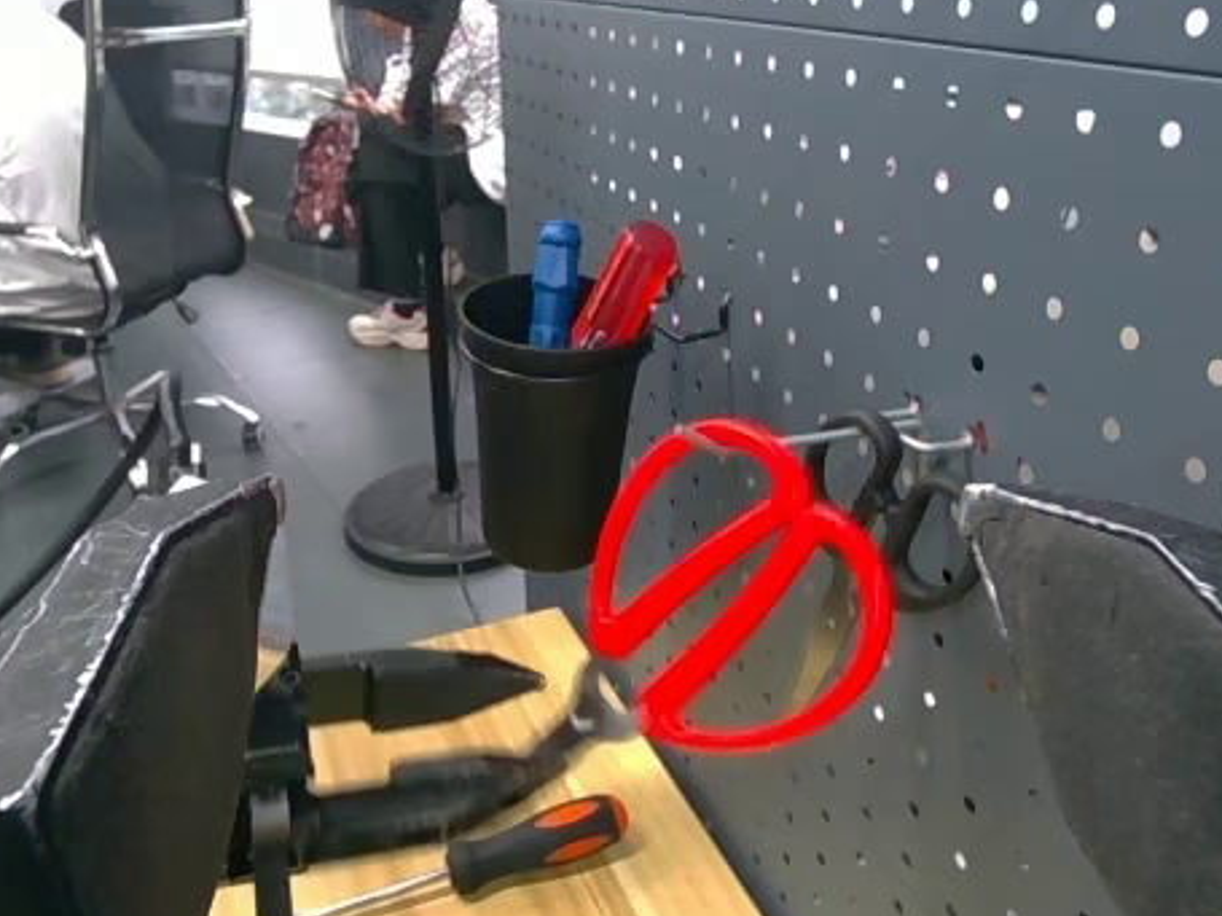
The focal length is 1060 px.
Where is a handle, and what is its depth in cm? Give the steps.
Position in the image: (576, 828)
Opposite edges: (449, 873), (625, 814)
Size in pixels = √((625 - 449)² + (873 - 814)²) = 186 px
Real size ≈ 8.6 cm
Depth = focal length × real size / size in pixels = 1060 × 8.6 / 186 = 49.0 cm
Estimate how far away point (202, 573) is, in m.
0.082
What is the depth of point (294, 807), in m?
0.329
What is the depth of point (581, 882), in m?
0.489
